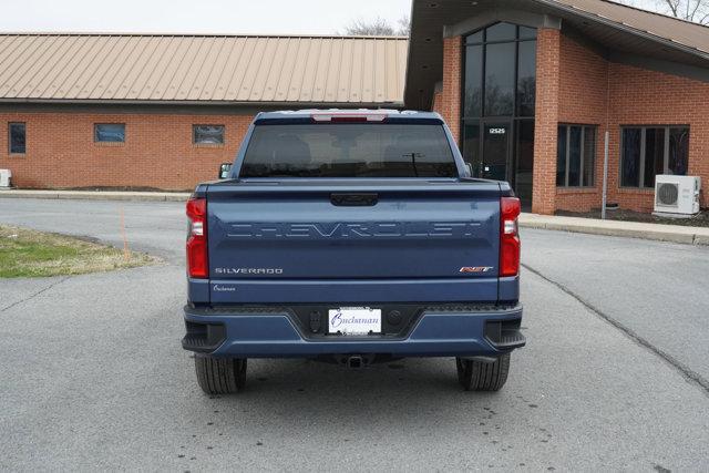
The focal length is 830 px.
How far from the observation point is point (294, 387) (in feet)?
19.7

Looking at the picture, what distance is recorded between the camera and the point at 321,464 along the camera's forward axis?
14.4 ft

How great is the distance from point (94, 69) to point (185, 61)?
147 inches

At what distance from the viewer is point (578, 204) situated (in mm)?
23891

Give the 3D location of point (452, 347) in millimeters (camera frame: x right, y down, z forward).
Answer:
(565, 639, 4805)

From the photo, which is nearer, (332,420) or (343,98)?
(332,420)

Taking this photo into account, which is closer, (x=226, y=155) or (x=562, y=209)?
(x=562, y=209)

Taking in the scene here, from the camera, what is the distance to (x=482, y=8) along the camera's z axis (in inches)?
920

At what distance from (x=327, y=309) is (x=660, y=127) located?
2088cm

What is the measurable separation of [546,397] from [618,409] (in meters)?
0.49

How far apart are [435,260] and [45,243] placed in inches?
473

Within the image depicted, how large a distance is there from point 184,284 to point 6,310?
2367mm

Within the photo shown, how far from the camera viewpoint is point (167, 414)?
17.3 feet

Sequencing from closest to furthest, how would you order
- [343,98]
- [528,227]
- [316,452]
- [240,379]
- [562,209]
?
[316,452], [240,379], [528,227], [562,209], [343,98]

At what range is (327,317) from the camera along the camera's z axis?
478cm

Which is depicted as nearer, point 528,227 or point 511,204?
point 511,204

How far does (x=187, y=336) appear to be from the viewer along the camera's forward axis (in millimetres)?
4902

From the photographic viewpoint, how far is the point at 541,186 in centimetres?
2266

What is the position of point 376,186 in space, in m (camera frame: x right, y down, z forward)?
(0.12, -0.29, 4.77)

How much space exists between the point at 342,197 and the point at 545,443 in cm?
181

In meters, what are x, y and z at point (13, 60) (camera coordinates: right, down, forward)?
(-14.60, -7.55, 35.72)

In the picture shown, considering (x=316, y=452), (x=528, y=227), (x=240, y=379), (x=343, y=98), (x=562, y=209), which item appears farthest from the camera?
(x=343, y=98)

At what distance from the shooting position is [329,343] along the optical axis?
477 cm
